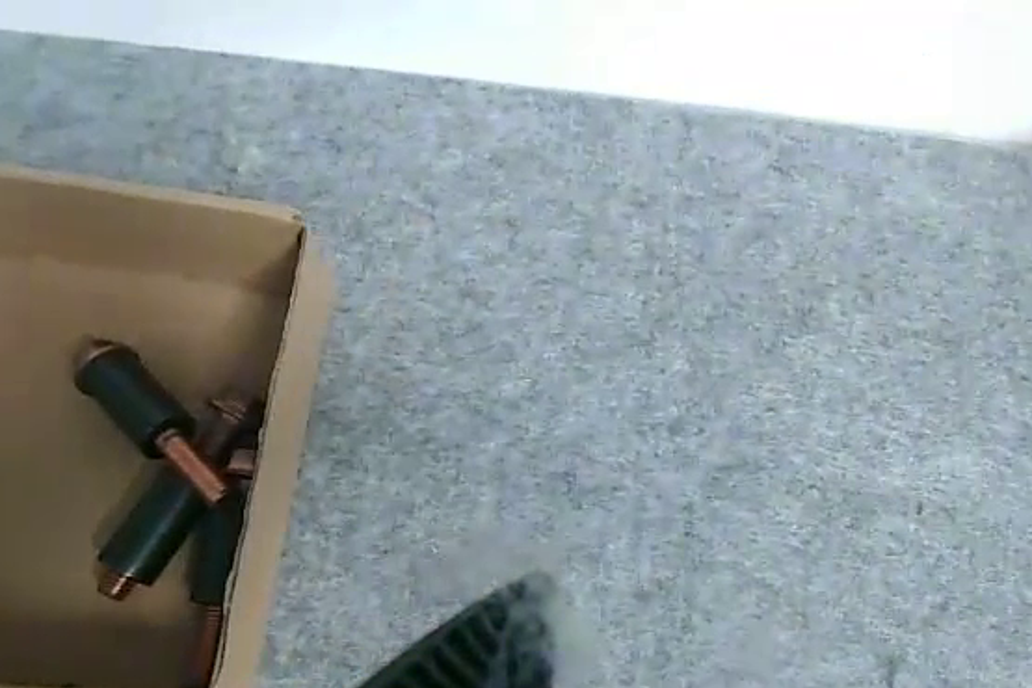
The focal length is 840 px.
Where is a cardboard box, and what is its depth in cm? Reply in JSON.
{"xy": [209, 283], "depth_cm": 30.0}
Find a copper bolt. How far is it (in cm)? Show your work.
Position in the image: (179, 452)
Endpoints: (163, 434), (221, 497)
Apparent size = √((221 − 163)² + (497 − 434)²) = 86 px
Physical size ≈ 2.8 cm
Depth = focal length × physical size / apparent size = 840 × 2.8 / 86 = 27.3 cm
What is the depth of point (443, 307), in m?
0.32
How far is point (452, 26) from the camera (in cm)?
32.3
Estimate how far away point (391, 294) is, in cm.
31.6
